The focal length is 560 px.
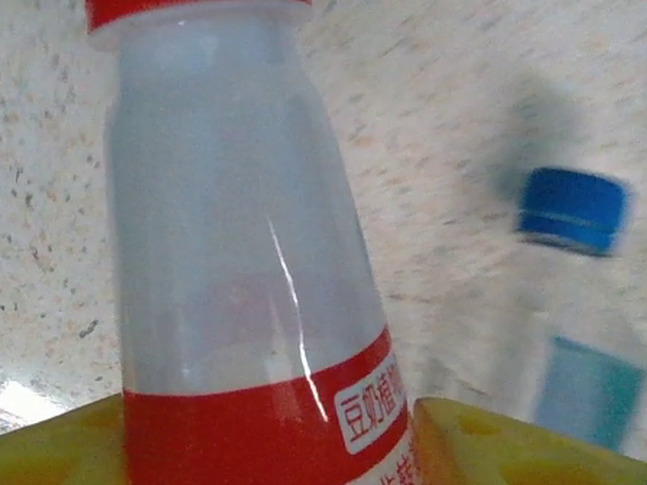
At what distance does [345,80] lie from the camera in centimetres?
19.0

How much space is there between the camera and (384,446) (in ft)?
0.248

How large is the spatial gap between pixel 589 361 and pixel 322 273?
0.510ft

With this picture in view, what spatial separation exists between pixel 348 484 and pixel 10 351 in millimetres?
153

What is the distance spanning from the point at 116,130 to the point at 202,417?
0.040 m

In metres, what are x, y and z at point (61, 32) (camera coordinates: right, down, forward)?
(-0.083, -0.067, 0.169)

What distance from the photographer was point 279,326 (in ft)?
0.227

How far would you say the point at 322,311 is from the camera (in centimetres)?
7.2

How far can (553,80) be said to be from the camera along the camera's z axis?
20.5 centimetres

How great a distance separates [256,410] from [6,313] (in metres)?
0.146

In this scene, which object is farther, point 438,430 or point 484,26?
point 484,26

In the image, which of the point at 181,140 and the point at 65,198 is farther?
the point at 65,198

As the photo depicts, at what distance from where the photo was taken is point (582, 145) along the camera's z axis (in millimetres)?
211

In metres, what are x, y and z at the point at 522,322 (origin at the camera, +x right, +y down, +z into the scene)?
(0.074, 0.030, 0.217)

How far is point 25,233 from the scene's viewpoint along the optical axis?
175 mm

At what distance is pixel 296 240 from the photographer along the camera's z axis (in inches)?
2.83
